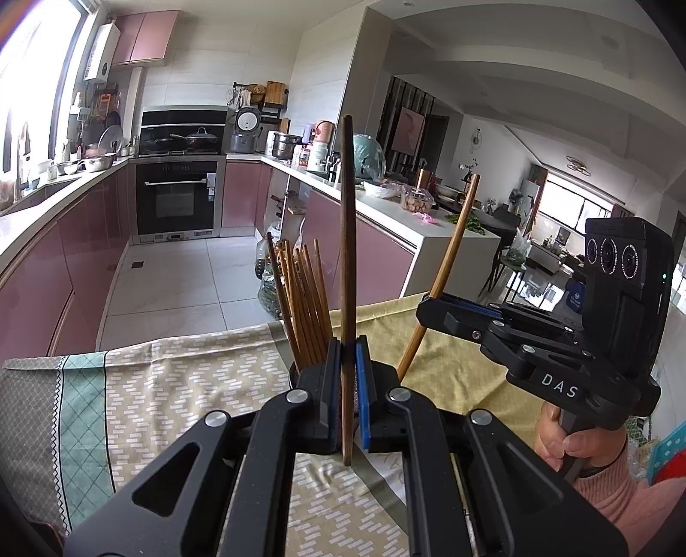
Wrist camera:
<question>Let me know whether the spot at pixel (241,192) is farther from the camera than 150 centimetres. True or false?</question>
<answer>true</answer>
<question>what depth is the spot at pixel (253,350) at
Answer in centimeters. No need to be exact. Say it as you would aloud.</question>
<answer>thirty-seven centimetres</answer>
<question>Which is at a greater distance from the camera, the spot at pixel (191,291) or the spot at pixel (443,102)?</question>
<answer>the spot at pixel (443,102)</answer>
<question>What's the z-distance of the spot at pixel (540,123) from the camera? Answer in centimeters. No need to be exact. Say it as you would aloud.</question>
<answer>two hundred sixty-eight centimetres</answer>
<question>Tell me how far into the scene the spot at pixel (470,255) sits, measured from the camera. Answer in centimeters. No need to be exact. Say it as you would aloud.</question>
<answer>one hundred two centimetres</answer>
